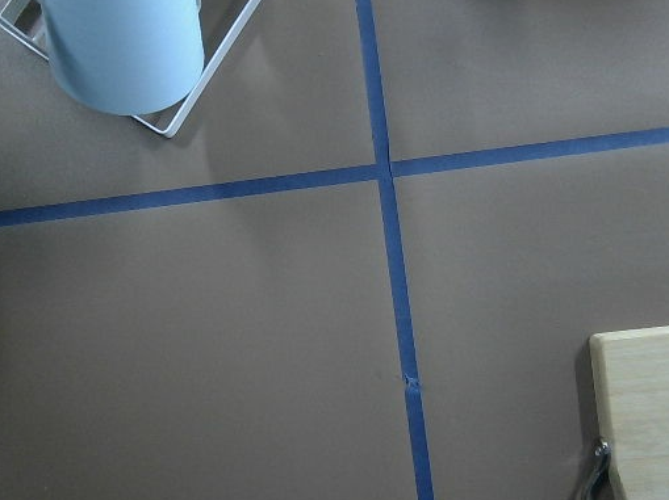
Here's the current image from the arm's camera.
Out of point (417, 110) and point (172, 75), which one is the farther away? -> point (417, 110)
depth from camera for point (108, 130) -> about 38.9 centimetres
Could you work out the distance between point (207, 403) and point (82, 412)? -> about 8.0 centimetres
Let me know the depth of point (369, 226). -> about 38.8 centimetres
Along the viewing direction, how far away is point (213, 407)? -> about 38.4 centimetres
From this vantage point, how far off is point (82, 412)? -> about 38.4 centimetres
